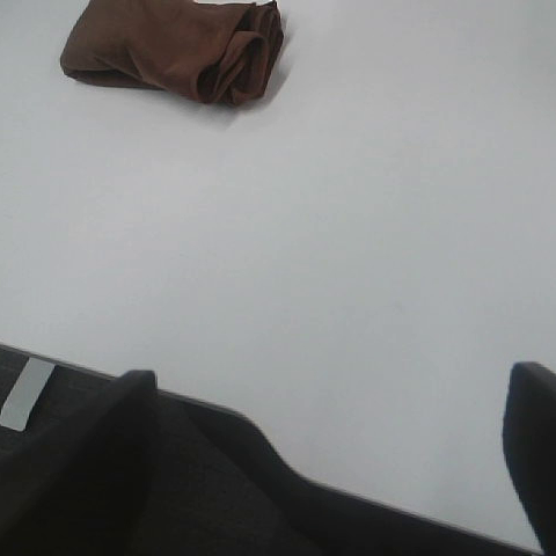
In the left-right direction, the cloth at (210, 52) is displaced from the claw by 8 centimetres to the left.
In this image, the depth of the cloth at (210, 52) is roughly 45 centimetres.
